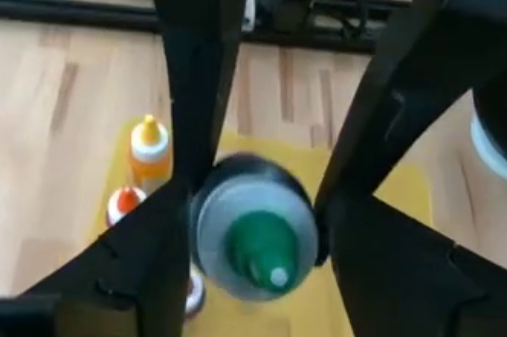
**Question:** Where is the orange-tipped bottle at x=150, y=156 left-right relative to the gripper fingers, and how far, in metres?
**Answer:** left 0.061 m

**Question:** Let me know the depth of the orange-tipped bottle at x=150, y=156. In metres, please.
**Answer:** 0.352 m

